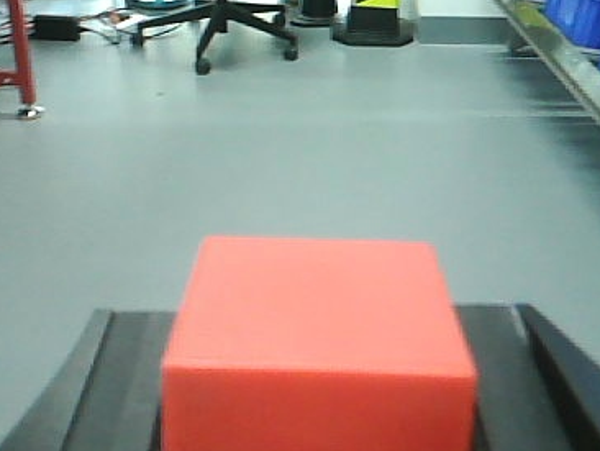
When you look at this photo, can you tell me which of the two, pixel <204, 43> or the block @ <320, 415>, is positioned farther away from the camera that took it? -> Pixel <204, 43>.
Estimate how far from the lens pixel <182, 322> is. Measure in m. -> 0.09m.
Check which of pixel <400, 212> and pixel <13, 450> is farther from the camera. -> Pixel <400, 212>.
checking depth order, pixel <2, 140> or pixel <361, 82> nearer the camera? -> Pixel <2, 140>.
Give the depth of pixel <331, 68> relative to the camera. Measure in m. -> 2.94m.
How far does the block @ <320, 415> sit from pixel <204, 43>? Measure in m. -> 2.96m.
